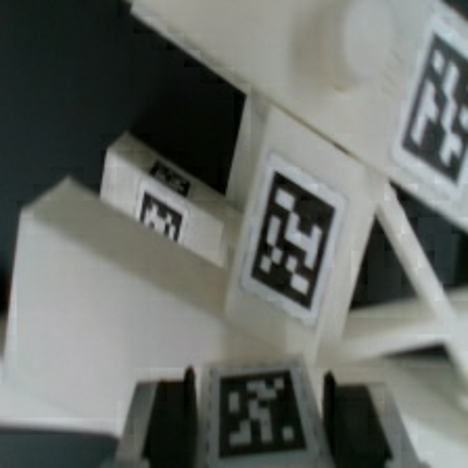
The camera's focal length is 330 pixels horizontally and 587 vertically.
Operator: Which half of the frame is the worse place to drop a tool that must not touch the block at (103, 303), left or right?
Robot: left
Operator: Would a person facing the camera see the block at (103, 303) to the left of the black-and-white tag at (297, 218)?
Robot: no
